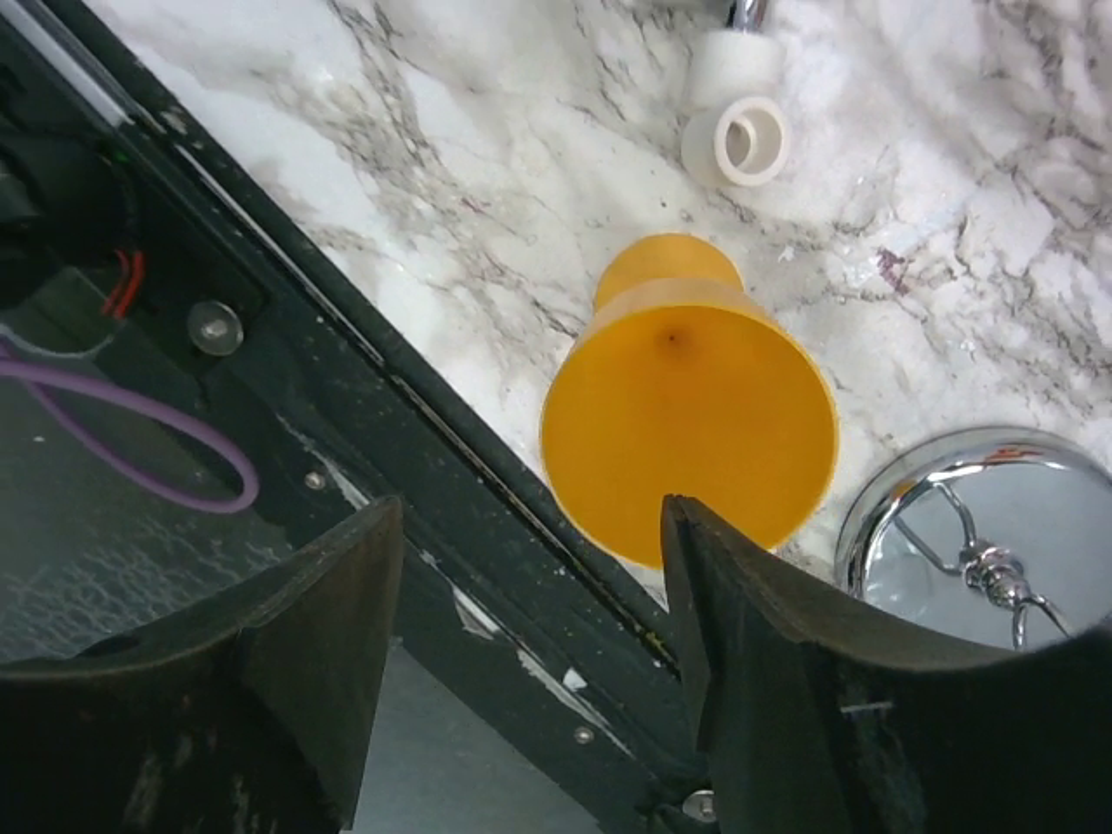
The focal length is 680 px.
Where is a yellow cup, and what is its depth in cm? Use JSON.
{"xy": [635, 421], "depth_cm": 21.8}
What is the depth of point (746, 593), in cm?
8.9
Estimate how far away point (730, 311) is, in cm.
17.5
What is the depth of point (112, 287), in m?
0.366
